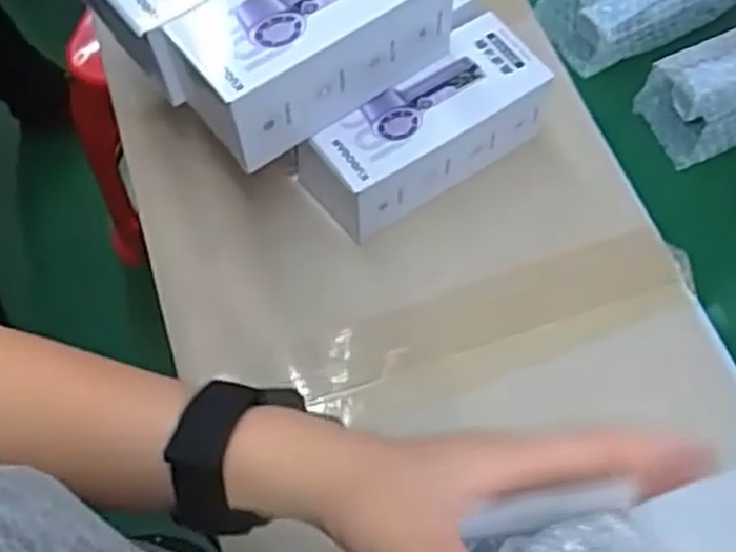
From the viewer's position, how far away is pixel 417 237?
1.832ft

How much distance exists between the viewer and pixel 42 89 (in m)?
1.46

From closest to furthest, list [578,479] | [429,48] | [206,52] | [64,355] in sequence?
[578,479]
[64,355]
[206,52]
[429,48]

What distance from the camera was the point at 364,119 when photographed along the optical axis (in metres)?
0.53

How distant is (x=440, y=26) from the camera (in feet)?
1.70

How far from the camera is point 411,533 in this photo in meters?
0.26

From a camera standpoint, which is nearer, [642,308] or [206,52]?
[206,52]

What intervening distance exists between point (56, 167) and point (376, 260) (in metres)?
1.19

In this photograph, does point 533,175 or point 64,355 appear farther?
point 533,175

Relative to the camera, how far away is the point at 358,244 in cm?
55.2

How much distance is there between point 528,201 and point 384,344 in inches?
5.74

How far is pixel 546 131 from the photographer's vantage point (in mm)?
580

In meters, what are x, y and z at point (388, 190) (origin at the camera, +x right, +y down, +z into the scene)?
(0.014, -0.055, 0.519)

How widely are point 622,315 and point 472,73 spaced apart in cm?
19.3

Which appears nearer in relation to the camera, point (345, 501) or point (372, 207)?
point (345, 501)

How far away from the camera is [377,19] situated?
473mm

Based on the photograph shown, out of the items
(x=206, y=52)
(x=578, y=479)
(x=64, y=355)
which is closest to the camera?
(x=578, y=479)

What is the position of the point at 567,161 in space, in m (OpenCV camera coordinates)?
(0.145, -0.083, 0.576)

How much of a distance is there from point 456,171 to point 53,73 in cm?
109.8

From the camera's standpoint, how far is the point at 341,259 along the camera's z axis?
55.4 cm

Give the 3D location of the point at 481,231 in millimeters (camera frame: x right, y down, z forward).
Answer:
(79, -31, 558)

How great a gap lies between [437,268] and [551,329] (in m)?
0.09

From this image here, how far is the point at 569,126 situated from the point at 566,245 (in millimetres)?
92
